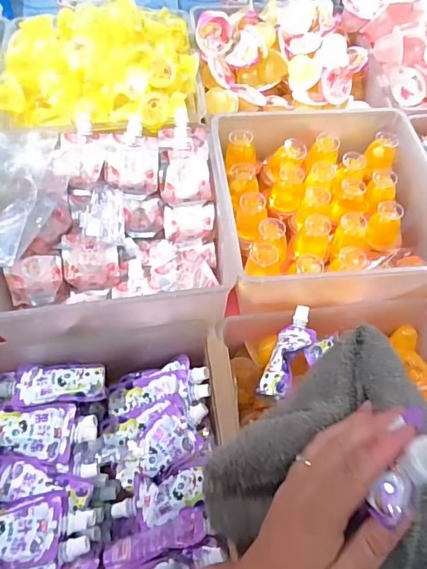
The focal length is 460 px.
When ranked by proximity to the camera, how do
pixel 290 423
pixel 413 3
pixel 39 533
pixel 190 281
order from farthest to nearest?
pixel 413 3
pixel 190 281
pixel 39 533
pixel 290 423

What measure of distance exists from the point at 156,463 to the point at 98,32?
600 millimetres

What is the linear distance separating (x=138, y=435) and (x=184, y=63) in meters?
0.549

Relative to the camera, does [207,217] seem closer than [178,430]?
No

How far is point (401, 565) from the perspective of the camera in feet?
0.859

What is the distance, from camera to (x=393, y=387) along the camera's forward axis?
0.282 m

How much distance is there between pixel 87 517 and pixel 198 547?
12.2cm

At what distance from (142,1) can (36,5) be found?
0.580 feet

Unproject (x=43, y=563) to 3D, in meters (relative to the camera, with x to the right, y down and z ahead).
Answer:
(-0.163, 0.269, 0.459)

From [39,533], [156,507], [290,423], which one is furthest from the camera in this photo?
[156,507]

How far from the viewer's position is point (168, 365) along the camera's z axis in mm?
621

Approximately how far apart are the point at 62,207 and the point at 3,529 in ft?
1.211

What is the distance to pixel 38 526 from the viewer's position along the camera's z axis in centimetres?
47.5

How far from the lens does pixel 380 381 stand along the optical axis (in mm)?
287

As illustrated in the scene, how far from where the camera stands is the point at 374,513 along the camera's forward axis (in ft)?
0.769

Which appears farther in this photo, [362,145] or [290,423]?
[362,145]

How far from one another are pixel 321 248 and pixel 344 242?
0.033 meters

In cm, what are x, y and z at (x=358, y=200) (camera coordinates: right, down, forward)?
(20.9, -12.0, 65.1)

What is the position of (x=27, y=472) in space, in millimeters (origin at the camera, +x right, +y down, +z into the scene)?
(-204, 207, 525)

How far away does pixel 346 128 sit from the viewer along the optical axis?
697 millimetres

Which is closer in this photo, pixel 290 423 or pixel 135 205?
pixel 290 423

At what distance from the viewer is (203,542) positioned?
464 mm

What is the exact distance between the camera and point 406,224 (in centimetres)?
68.9
